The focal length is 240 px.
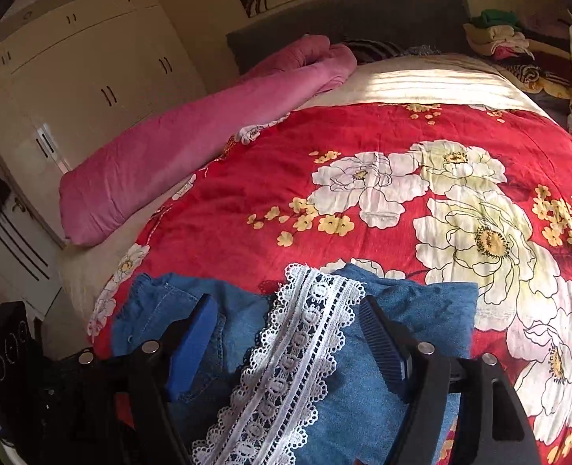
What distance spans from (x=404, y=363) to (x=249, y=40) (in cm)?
251.5

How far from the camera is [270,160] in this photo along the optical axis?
0.441 m

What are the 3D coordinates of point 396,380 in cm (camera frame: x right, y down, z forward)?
(3.9, 5.1, 6.6)

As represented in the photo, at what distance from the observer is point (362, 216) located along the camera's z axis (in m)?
0.262

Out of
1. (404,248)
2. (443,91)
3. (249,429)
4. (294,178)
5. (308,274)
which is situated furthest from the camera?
(443,91)

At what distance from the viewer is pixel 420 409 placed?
0.044 metres

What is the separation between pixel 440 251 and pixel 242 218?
266 millimetres

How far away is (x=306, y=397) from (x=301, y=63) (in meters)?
1.412

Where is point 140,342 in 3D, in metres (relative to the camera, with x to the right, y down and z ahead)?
(-0.152, 0.113, 0.199)

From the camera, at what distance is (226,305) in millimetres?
215

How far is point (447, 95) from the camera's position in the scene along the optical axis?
460 millimetres

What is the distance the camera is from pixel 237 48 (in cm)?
182.0

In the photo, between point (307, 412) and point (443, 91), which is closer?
point (307, 412)

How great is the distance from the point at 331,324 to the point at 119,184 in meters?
0.657

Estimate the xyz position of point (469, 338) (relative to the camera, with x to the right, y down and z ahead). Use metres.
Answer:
(0.129, 0.074, 0.121)

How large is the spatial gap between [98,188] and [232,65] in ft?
7.565

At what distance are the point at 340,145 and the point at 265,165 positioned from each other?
0.470 feet

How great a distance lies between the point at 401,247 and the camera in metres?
0.220

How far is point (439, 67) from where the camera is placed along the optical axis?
0.733m

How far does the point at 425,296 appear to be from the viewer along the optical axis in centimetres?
14.9

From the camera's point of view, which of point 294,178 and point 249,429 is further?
point 294,178

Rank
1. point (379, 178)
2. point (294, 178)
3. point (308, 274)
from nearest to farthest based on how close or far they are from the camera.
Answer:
point (308, 274) < point (379, 178) < point (294, 178)

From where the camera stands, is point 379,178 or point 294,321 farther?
point 379,178
